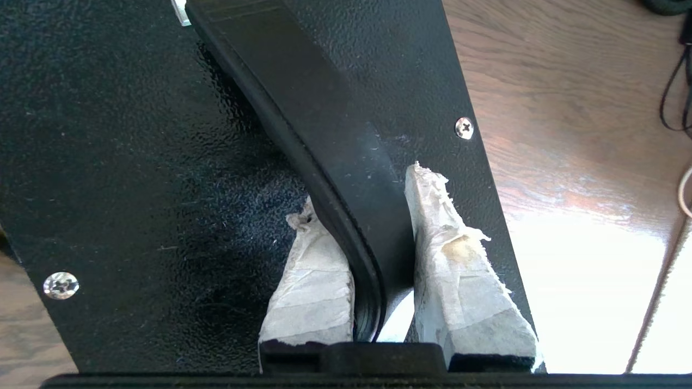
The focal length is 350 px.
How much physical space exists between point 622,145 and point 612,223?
0.13m

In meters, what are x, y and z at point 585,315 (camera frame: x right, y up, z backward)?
(0.420, -0.213, -0.608)

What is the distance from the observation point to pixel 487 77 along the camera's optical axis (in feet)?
1.65

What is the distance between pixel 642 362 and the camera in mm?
674

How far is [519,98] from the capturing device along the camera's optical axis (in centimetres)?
52.1

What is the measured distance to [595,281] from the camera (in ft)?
1.99

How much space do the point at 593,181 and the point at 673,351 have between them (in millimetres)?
423

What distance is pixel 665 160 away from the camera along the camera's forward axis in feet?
1.98

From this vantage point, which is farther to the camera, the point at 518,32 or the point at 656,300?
the point at 656,300

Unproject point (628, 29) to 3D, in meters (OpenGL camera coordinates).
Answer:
(0.440, 0.258, -0.543)

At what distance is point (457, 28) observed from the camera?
48.1cm

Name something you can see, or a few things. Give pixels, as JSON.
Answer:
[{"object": "case handle", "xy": [324, 141]}]

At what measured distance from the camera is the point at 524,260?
1.830ft

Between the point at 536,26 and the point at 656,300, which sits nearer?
the point at 536,26

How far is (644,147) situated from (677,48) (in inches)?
6.37

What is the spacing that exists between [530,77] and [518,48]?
1.82 inches

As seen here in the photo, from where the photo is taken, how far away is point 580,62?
1.761ft
